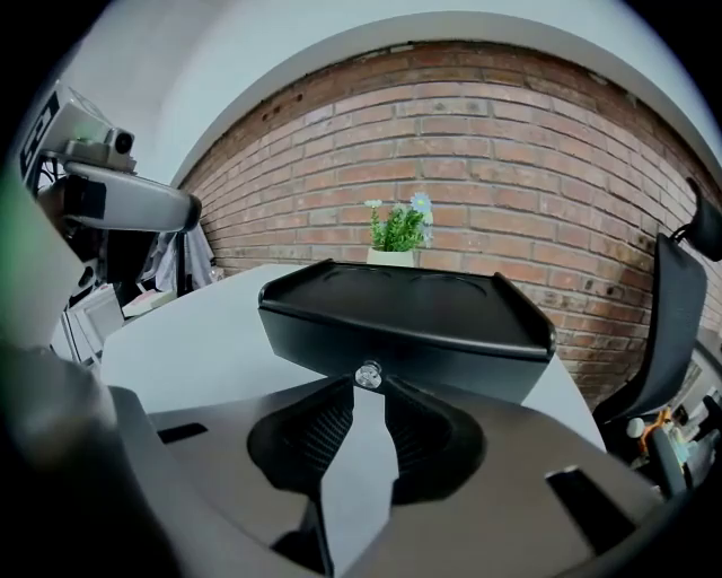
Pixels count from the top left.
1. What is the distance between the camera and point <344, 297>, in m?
Close to 0.159 m.
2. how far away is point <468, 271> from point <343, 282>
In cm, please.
That's roughly 38.8 cm.
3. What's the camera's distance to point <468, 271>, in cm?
Around 42.4 cm.
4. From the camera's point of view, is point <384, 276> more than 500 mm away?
No
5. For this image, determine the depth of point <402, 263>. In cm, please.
About 34.5 cm.
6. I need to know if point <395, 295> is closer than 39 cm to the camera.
Yes
